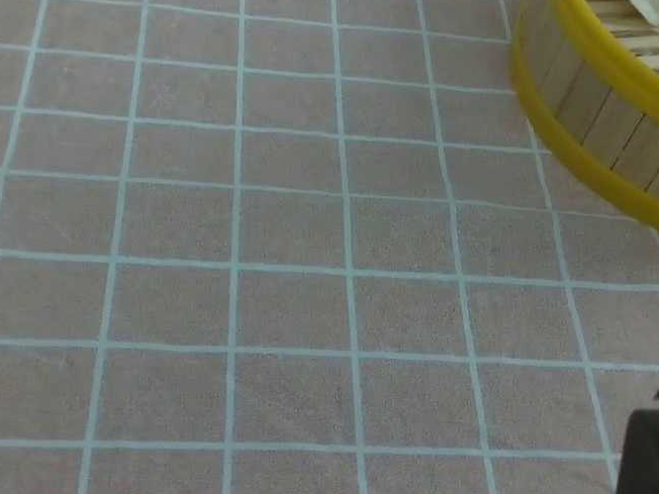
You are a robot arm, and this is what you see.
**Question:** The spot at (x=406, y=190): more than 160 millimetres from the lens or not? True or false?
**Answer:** True.

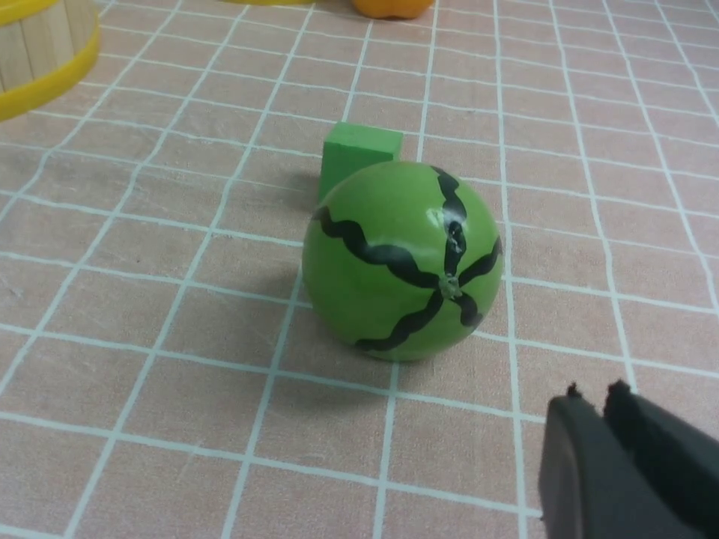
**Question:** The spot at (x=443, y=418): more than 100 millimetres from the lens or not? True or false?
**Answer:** True.

